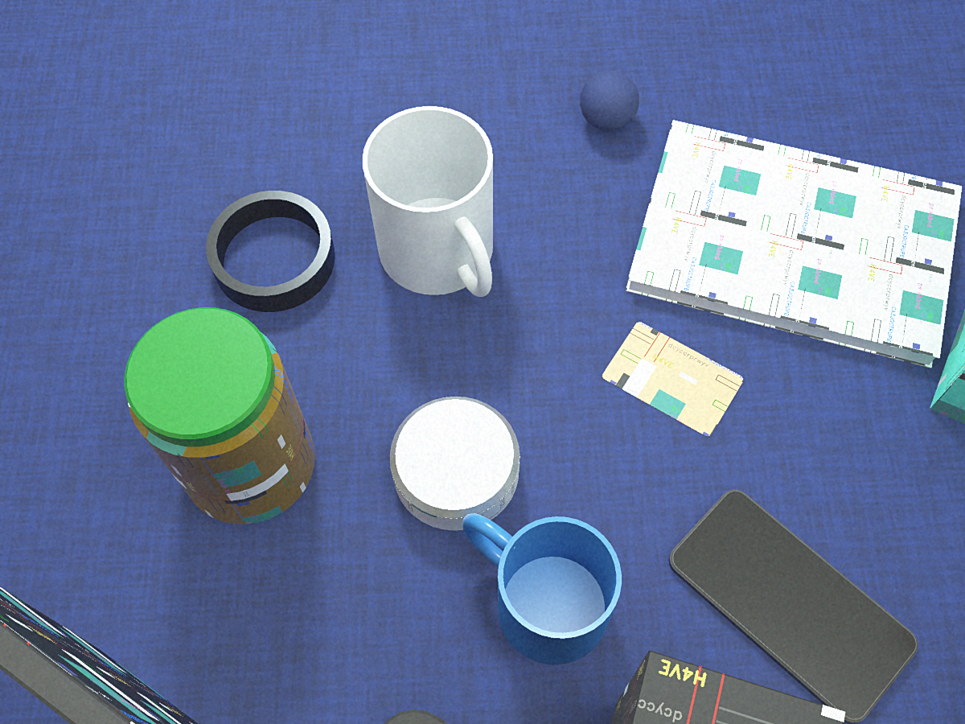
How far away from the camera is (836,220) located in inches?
31.43

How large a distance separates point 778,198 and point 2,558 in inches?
23.73

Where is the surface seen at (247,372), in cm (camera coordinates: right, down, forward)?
(-13.2, 0.6, 60.3)

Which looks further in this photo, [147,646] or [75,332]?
[75,332]

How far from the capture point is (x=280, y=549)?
708 millimetres

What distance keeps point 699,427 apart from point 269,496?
11.56 inches

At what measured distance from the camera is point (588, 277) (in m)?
0.80

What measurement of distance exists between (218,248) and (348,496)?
21.4 centimetres

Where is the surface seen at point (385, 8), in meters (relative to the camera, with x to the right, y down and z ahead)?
(-0.083, -0.302, 0.919)

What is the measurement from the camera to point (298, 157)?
85.0 centimetres

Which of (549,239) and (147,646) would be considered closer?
(147,646)

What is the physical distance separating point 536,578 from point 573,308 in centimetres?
20.4

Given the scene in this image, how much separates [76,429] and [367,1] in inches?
17.23

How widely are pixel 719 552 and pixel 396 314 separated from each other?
11.13 inches

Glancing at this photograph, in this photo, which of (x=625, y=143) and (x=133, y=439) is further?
(x=625, y=143)

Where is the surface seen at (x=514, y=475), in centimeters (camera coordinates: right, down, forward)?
(2.1, 7.4, 69.5)

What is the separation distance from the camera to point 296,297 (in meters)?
0.78

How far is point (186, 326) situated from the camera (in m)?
0.62

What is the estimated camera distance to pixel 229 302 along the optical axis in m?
0.79

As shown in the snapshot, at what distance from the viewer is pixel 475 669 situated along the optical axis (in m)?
0.67

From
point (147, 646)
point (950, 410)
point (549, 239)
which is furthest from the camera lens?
point (549, 239)

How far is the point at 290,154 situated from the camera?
0.85 m

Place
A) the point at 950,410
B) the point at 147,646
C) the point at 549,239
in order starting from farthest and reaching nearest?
the point at 549,239 > the point at 950,410 > the point at 147,646
